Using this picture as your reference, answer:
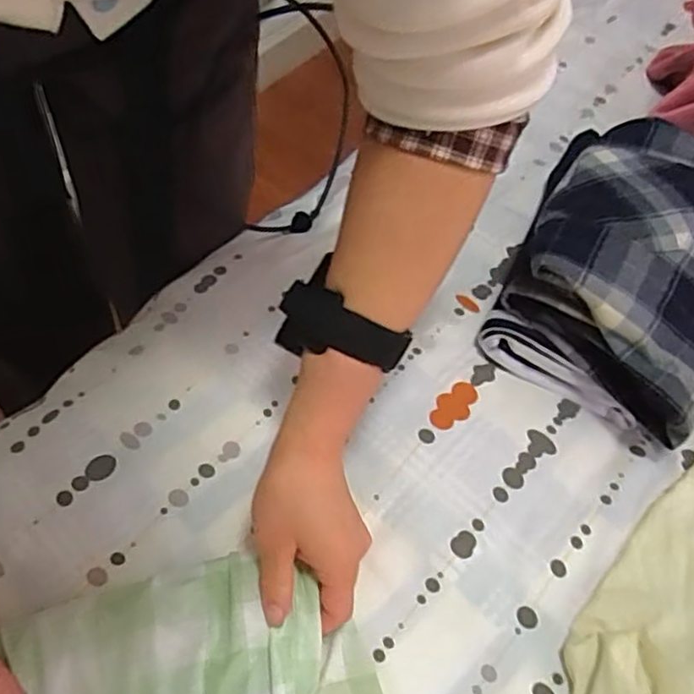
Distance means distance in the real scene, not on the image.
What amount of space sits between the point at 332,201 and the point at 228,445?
273mm

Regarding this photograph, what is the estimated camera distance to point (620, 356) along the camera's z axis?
467 millimetres

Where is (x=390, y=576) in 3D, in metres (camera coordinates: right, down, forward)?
(0.028, 0.156, 0.425)

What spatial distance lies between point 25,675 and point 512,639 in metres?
0.293

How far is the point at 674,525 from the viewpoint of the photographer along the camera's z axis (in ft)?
1.498

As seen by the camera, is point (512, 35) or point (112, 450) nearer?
point (512, 35)

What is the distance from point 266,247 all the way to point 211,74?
143mm

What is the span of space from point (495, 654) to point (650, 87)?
63.4 cm

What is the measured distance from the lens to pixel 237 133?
565 millimetres

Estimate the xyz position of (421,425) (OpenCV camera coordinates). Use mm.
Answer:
(54, 61, 484)

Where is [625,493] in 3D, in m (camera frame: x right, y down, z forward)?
(0.198, 0.108, 0.469)

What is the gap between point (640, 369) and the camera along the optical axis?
46.0 centimetres

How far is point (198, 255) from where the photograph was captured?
0.586 metres

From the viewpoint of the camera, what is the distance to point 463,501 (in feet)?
1.486

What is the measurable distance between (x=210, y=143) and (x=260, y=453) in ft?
0.841

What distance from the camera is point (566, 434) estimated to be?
0.496 metres

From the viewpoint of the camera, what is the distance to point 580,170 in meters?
0.553

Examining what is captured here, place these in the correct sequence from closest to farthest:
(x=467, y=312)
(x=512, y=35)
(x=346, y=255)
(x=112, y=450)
(x=512, y=35) → (x=346, y=255) → (x=112, y=450) → (x=467, y=312)

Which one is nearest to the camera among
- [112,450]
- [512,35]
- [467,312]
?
[512,35]

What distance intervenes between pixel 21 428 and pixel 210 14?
0.332 metres

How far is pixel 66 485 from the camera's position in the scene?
0.451 metres
